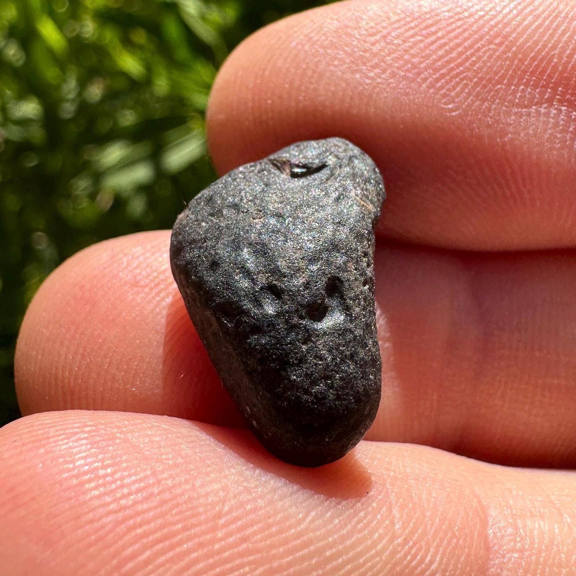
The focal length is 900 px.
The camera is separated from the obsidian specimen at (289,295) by 6.3 cm.
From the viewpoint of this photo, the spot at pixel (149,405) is 6.8 cm away.
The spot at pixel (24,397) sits 7.1 cm from the camera.
